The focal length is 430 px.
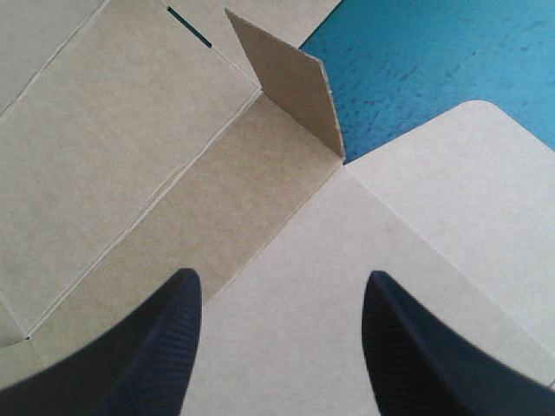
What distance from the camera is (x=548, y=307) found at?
0.269m

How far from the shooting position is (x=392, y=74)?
319mm

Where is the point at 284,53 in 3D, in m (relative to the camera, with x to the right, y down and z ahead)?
(0.005, -0.076, 0.241)

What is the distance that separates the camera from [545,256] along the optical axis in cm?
27.4

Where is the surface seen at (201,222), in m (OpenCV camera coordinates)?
(-0.058, 0.027, 0.333)

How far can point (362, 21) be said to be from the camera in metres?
0.332

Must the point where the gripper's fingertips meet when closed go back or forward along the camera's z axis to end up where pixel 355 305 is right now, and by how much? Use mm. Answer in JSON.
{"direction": "forward", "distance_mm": 172}

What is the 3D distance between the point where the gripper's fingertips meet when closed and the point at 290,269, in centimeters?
18.9

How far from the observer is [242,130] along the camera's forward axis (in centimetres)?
33.9

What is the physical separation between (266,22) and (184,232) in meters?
0.182

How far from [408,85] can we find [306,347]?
201 mm

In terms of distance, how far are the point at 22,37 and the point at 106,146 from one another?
14.7 centimetres

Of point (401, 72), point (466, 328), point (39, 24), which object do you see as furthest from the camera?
point (39, 24)

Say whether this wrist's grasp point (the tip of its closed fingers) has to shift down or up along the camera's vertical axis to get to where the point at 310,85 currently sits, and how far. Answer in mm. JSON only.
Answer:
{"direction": "up", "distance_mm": 92}

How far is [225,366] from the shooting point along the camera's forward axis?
1.008ft

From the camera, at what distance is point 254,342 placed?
0.306 metres

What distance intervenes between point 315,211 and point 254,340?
0.332ft

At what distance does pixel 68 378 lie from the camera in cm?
6.8

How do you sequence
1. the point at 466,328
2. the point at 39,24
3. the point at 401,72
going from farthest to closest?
the point at 39,24, the point at 401,72, the point at 466,328

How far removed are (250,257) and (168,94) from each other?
15.4 cm

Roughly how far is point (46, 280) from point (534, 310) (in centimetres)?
36.0

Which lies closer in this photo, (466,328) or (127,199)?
(466,328)

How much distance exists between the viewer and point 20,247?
1.203ft

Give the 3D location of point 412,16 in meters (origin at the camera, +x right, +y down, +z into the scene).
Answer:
(0.102, -0.129, 0.323)

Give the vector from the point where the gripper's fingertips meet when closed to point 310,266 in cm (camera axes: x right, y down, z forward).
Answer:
(2.3, 2.4, 18.4)

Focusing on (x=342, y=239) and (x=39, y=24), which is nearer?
(x=342, y=239)

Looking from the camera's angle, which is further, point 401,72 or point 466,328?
point 401,72
